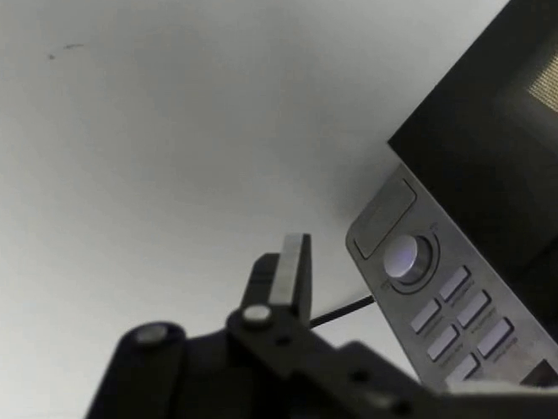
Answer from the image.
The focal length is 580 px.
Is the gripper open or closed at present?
The gripper appears to be closed.
please estimate depth for the round knob at x=404, y=258
I need it in millimeters.
357
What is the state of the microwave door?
It appears shut.
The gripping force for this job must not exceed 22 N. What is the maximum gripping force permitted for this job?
The maximum permitted gripping force is 22 N.
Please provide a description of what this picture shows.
The picture shows a black gripper in front of a pale wall, near a microwave whose grey panel carries a round dial and several buttons.
